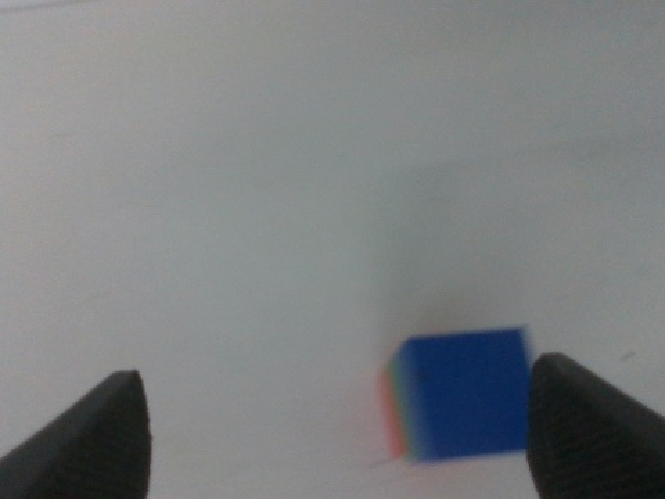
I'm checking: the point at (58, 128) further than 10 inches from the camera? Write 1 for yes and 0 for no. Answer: 1
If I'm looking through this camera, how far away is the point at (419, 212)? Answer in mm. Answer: 439 millimeters
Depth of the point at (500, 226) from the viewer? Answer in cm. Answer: 43 centimeters
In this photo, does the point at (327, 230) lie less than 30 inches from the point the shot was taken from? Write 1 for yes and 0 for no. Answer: 1
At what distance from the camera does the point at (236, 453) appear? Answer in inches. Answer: 15 inches
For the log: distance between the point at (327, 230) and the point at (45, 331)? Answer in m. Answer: 0.20 meters
